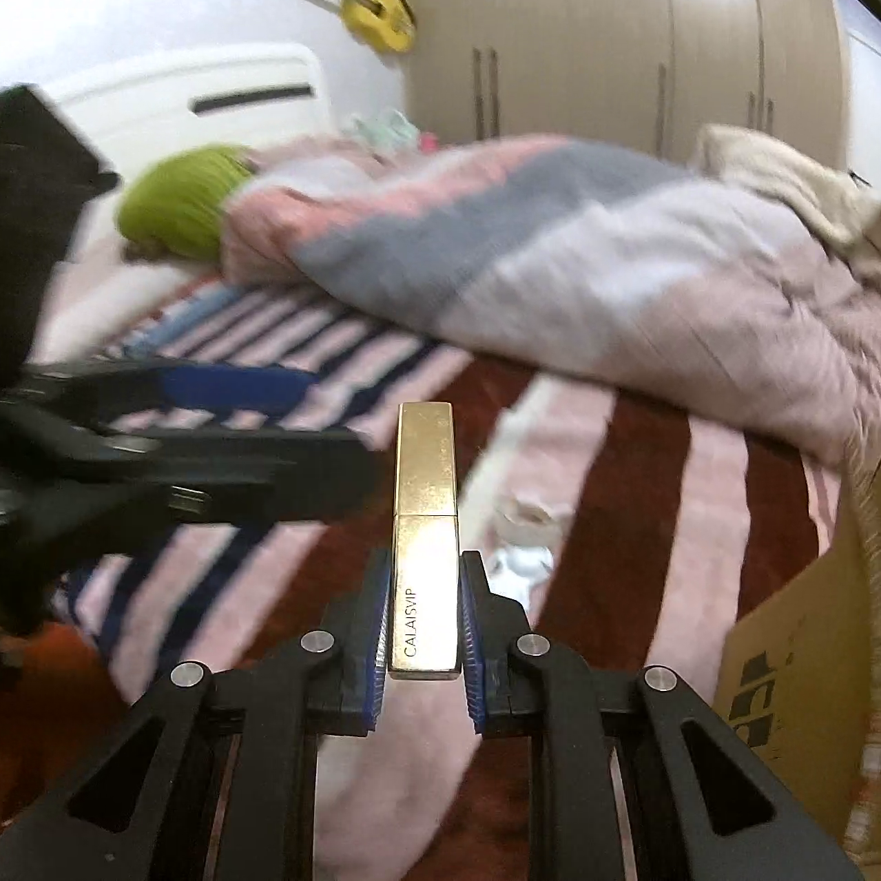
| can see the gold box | 1 |
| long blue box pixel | No long blue box in this image |
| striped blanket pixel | <646, 482> |
